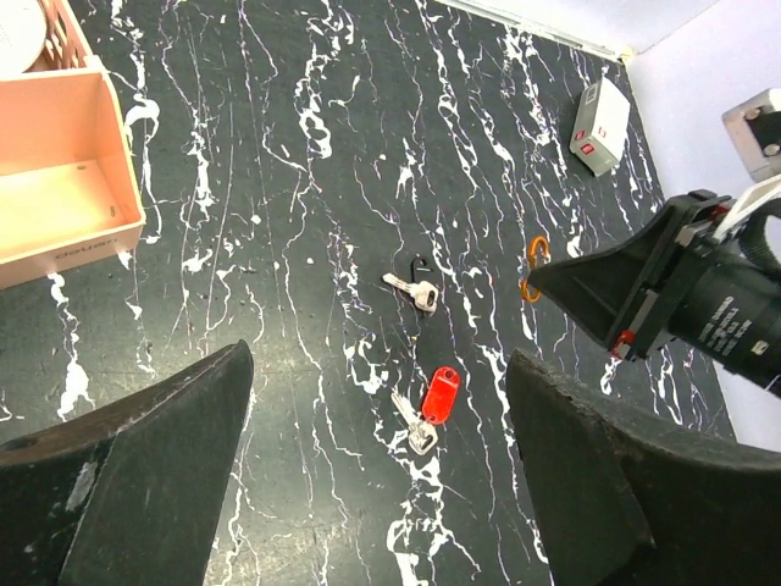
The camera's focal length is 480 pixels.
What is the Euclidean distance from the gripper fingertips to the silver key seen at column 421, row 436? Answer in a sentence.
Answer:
The gap from the gripper tips to the silver key seen at column 421, row 436 is around 240 millimetres.
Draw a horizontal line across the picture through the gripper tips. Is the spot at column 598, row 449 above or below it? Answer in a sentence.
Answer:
In the picture, the spot at column 598, row 449 is below the gripper tips.
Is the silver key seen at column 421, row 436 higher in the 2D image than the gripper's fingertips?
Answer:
No.
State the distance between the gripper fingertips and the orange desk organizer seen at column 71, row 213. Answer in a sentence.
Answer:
Right now, the orange desk organizer seen at column 71, row 213 is 231 millimetres from the gripper tips.
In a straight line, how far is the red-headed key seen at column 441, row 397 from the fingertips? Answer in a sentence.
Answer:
The Euclidean distance from the gripper fingertips to the red-headed key seen at column 441, row 397 is 249 millimetres.
